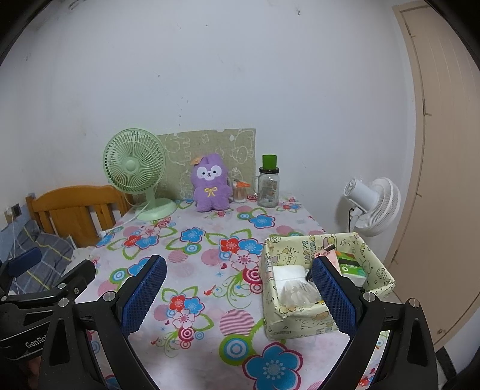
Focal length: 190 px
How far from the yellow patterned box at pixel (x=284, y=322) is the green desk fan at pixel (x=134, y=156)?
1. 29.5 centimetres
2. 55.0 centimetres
2
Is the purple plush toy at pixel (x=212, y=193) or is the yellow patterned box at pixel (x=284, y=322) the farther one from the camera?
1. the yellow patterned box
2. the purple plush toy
2
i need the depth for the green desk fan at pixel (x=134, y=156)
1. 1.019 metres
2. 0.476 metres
2
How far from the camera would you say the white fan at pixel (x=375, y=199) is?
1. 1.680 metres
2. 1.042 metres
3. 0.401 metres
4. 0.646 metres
4
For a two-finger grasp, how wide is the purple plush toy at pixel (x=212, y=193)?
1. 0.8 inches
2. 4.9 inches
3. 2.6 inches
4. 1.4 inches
2
